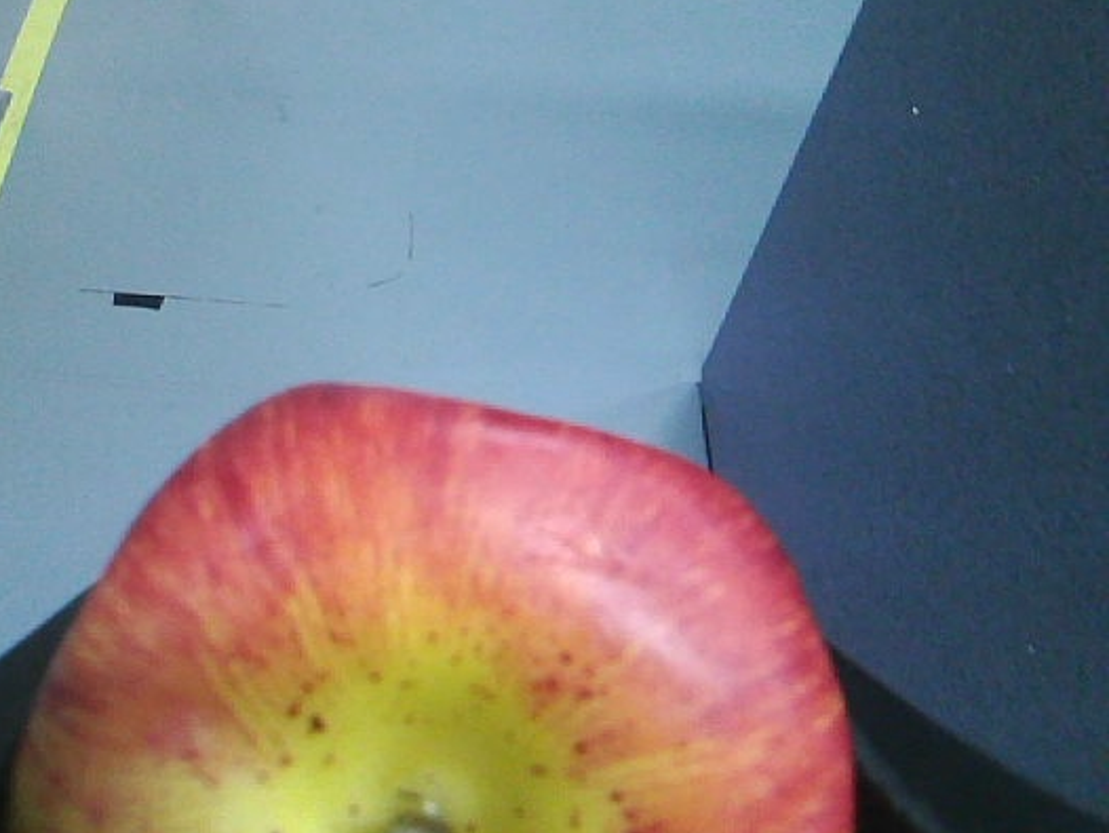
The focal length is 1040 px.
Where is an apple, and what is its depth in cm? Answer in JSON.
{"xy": [456, 667], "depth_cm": 8.9}
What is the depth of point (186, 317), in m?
1.35
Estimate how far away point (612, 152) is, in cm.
153.0
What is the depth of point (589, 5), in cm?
171.7
